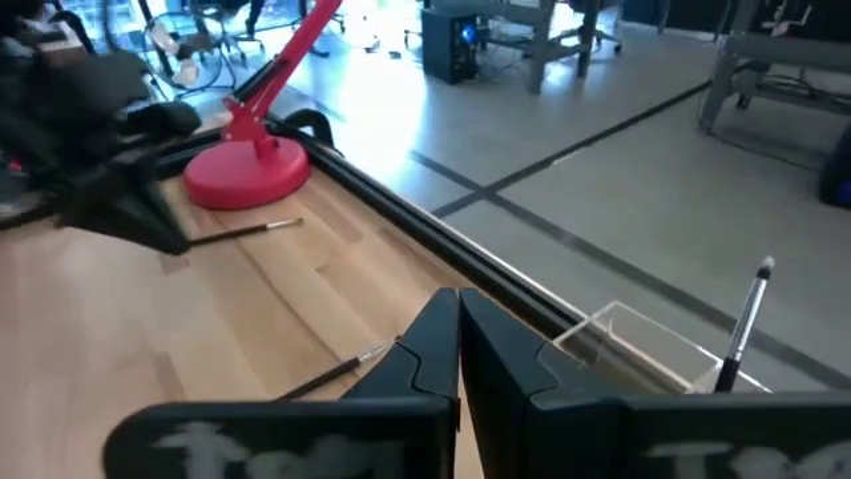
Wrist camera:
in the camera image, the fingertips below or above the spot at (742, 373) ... above
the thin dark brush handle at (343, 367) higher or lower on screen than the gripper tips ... lower
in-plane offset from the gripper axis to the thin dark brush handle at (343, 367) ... 7 centimetres to the left; 14 centimetres down
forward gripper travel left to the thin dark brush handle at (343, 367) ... 16 centimetres
